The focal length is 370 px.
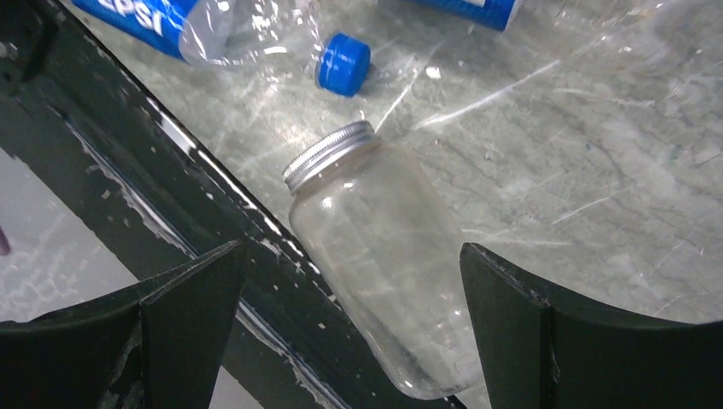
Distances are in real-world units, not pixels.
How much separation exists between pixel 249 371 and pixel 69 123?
227 millimetres

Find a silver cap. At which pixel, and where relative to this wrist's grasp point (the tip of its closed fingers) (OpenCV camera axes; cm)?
(331, 155), offset (-1.1, -4.0, 1.4)

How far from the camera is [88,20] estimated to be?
25.5 centimetres

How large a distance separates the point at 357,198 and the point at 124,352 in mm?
103

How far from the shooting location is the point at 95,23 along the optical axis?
0.255m

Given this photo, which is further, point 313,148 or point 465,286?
point 313,148

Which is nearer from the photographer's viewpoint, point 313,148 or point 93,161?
point 313,148

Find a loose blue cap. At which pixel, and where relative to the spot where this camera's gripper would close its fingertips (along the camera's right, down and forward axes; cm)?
(343, 63), offset (-0.7, -8.9, 3.7)

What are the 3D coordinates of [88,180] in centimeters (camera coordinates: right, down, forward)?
(-21.1, -1.7, 27.6)

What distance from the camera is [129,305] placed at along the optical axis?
0.080 metres

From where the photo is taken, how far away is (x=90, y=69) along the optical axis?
261mm

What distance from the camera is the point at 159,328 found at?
87mm

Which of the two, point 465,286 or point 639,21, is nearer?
point 465,286

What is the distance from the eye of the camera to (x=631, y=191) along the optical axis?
19.0cm

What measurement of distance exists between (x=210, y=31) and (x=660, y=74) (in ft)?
0.759

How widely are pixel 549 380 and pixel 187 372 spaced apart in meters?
0.091

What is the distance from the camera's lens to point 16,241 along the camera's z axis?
30.9 centimetres

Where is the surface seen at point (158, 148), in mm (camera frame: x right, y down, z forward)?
(-148, -38, 259)

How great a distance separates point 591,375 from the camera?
6.4 cm
